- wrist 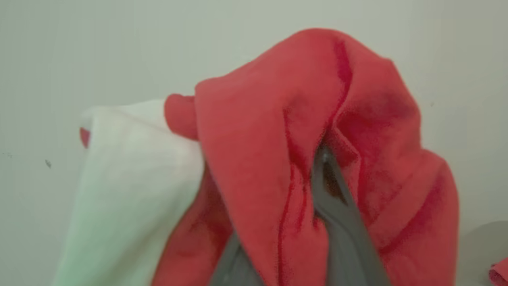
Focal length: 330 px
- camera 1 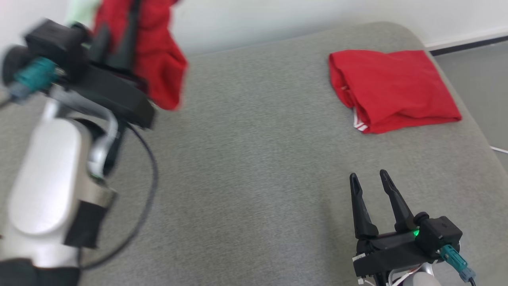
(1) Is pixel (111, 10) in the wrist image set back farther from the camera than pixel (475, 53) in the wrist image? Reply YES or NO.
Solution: NO
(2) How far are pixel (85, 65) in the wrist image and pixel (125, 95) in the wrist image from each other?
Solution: They're about 4.7cm apart.
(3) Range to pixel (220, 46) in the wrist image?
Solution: Somewhere near 39.2cm.
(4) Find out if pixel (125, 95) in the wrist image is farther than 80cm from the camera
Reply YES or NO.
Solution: NO
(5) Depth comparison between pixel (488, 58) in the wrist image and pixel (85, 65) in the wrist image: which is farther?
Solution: Pixel (488, 58) in the wrist image is deeper.
